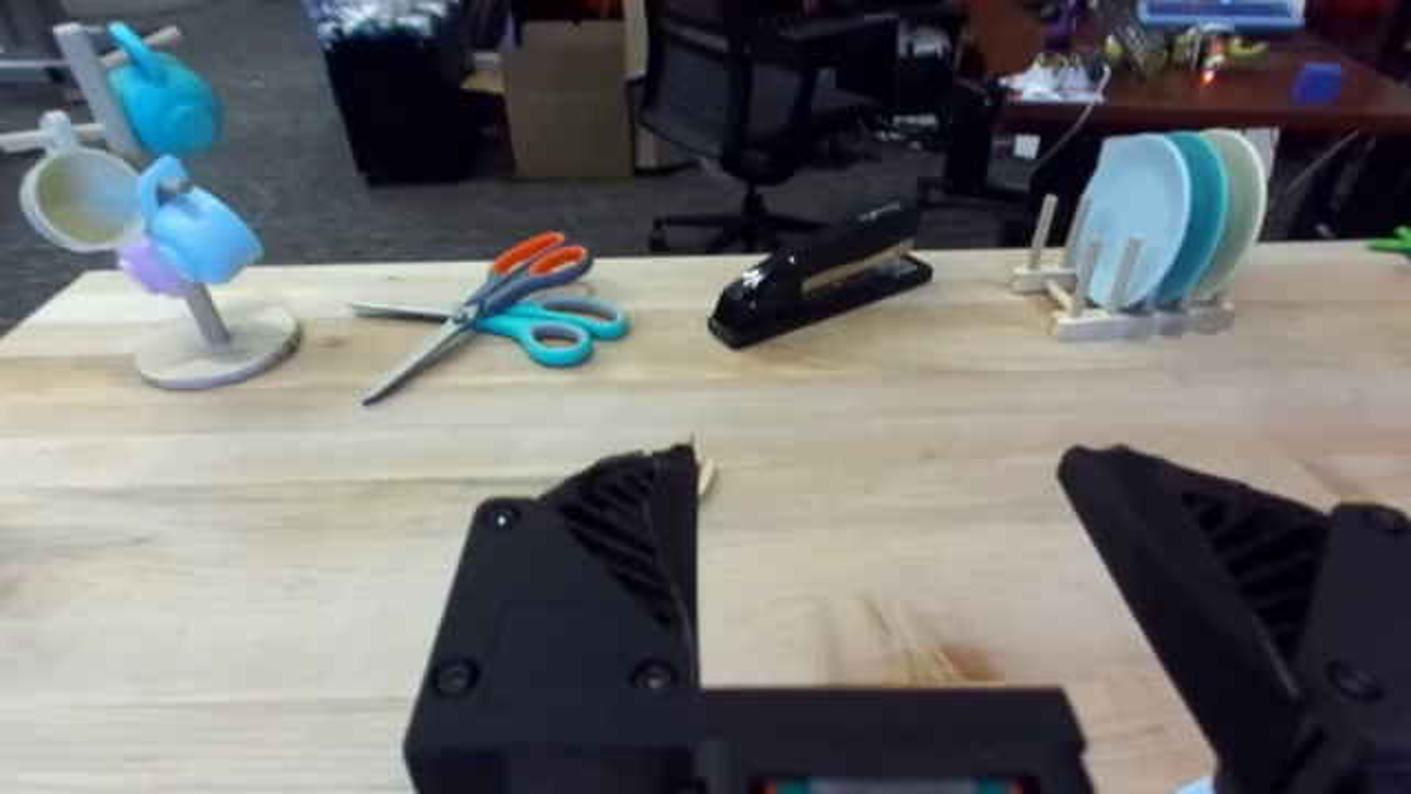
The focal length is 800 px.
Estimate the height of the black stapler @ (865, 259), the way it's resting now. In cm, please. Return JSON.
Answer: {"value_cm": 5.7}
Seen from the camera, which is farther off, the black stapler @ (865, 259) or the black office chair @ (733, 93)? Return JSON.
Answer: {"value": "black office chair"}
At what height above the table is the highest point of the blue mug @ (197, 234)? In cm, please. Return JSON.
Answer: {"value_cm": 11.6}
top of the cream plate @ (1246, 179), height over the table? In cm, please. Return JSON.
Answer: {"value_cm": 11.6}
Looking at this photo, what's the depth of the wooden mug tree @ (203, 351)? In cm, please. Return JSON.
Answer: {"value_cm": 53.8}
